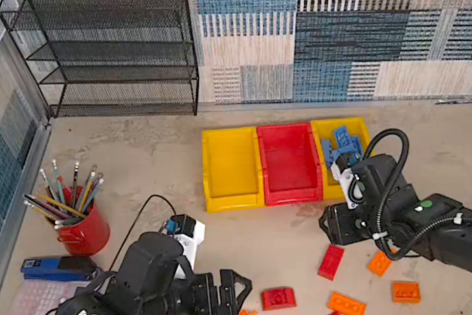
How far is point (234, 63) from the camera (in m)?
1.172
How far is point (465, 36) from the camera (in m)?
1.127
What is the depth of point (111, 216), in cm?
104.9
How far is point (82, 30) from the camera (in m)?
1.095
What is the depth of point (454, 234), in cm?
59.5
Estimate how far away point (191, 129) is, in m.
1.186
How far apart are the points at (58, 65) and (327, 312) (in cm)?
79.6
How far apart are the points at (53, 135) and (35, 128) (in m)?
0.094
